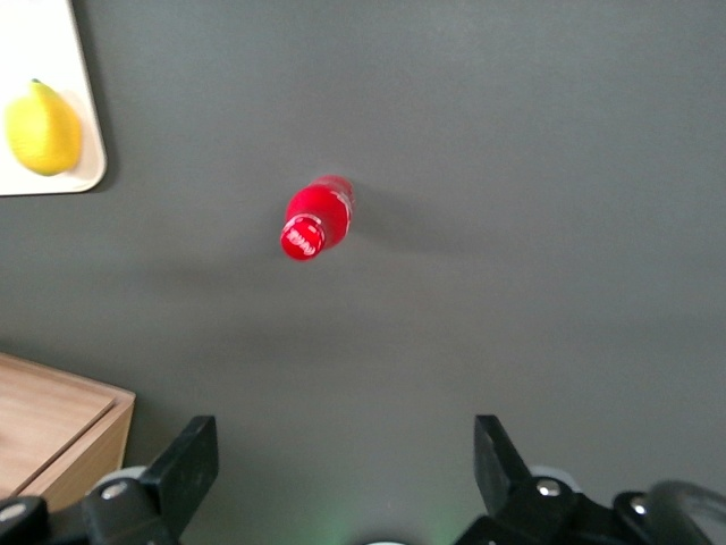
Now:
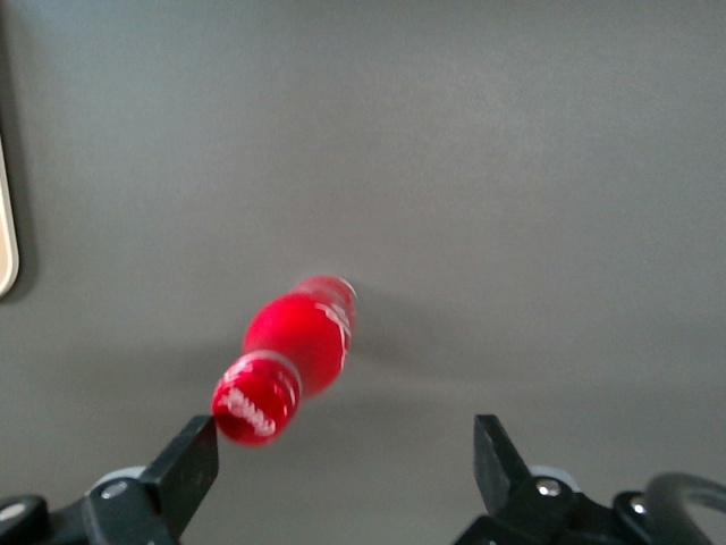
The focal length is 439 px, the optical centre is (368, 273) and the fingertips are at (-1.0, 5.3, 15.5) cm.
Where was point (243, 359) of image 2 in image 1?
[293, 218]
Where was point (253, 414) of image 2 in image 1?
[303, 243]
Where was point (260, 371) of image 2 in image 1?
[306, 222]
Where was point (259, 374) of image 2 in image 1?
[305, 223]
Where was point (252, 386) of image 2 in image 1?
[303, 228]
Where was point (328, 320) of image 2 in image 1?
[339, 202]
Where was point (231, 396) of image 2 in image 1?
[292, 234]
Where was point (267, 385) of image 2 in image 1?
[310, 228]
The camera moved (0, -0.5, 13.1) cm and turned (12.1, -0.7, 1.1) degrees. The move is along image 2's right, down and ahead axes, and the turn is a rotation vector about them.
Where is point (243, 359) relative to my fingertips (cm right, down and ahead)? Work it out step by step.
Match in image 1: (293, 218)
Lens distortion: small
Without the rotation = (293, 218) rotated by (-12.1, 0.7, -1.1) degrees = (299, 312)
Shift in x = 299 - 243 = 56 px
Pixels from centre = 299 - 368 = -69 px
Depth = (focal length * move right - pixels from centre * move ahead) / shift = (439 * 0 - (-69) * 13.1) / 56 = (0 - (-903.9)) / 56 = 903.9 / 56 = 16.1 cm
Right of the camera = (x - centre x) * depth / focal length = (243 - 368) * 16.1 / 439 = -4.6 cm
Down from the camera = (y - centre y) * depth / focal length = (359 - 273) * 16.1 / 439 = 3.2 cm
Offset = (right, down, depth) - fingertips = (-4.6, 3.2, 16.1) - (-1.0, 5.3, 15.5) = (-3.6, -2.1, 0.6) cm
Between the fingers? no
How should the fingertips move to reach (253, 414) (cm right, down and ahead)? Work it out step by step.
Match in image 1: (303, 243)
Lens distortion: small
Without the rotation = (303, 243) rotated by (-12.1, 0.7, -1.1) degrees = (308, 337)
Shift in y = 337 - 414 = -77 px
Pixels from centre = 337 - 273 = 64 px
Depth = (focal length * move down - pixels from centre * move ahead) / shift = (439 * (-0.5) - 64 * 13.1) / (-77) = (-219.5 - 838.4) / (-77) = -1057.9 / (-77) = 13.7 cm
Right of the camera = (x - centre x) * depth / focal length = (253 - 368) * 13.7 / 439 = -3.6 cm
Down from the camera = (y - centre y) * depth / focal length = (414 - 273) * 13.7 / 439 = 4.4 cm
Offset = (right, down, depth) - fingertips = (-3.6, 4.4, 13.7) - (-1.0, 5.3, 15.5) = (-2.6, -0.9, -1.8) cm
Between the fingers? maybe
